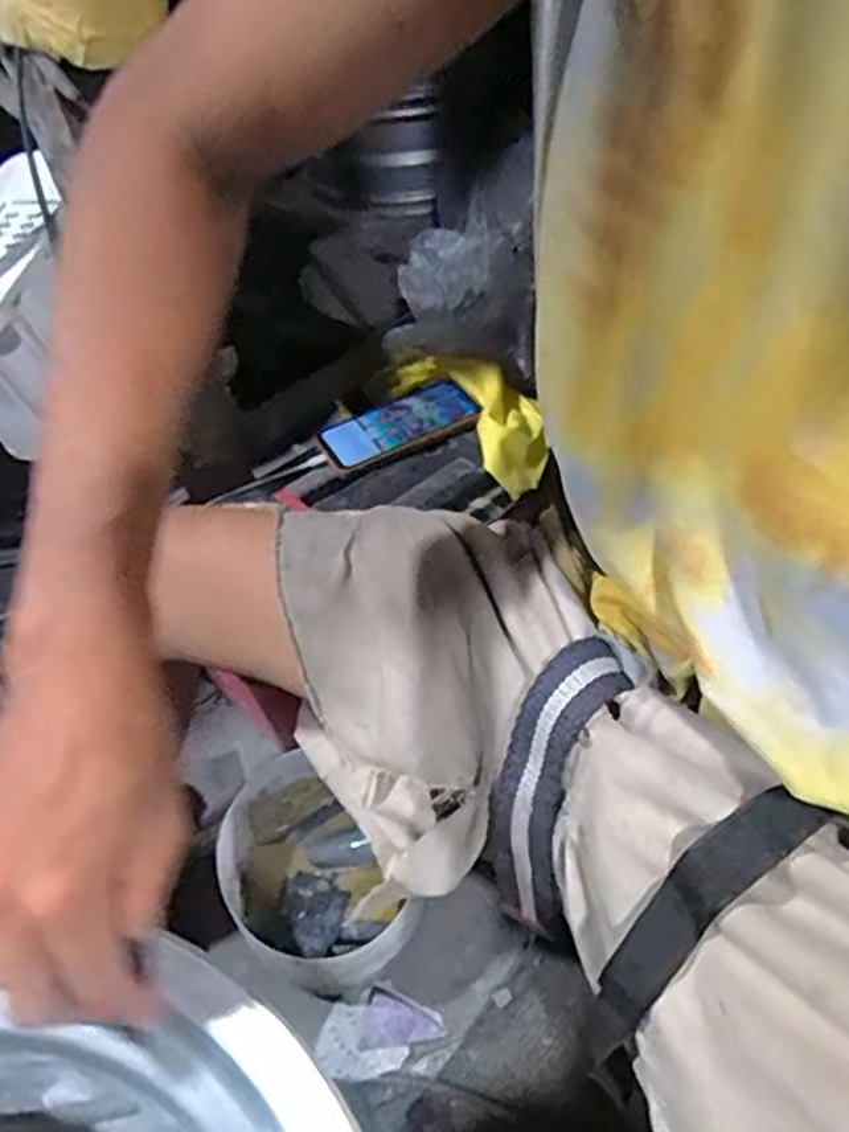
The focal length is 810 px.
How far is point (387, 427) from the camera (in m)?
0.81
